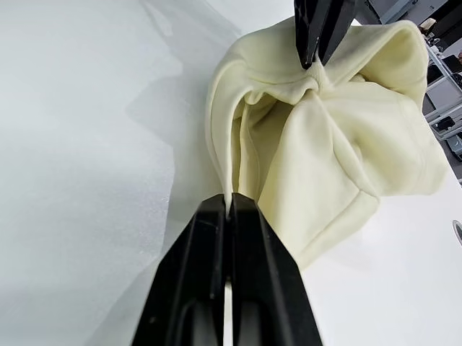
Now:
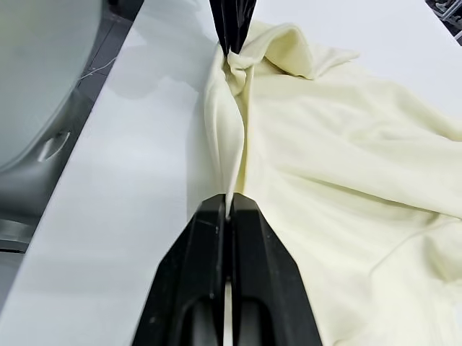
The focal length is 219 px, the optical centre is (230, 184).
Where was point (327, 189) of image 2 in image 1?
hidden
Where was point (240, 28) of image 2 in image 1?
moved
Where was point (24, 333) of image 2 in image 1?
out of view
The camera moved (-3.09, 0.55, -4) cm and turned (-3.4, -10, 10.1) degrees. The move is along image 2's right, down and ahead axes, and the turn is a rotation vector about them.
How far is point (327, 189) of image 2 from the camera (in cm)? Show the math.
Match in image 1: hidden, so can't triangulate
Depth by eye ≈ 16.6 cm
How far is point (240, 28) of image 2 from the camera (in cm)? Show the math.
Match in image 1: it moved, so can't triangulate
Depth by eye ≈ 15.9 cm
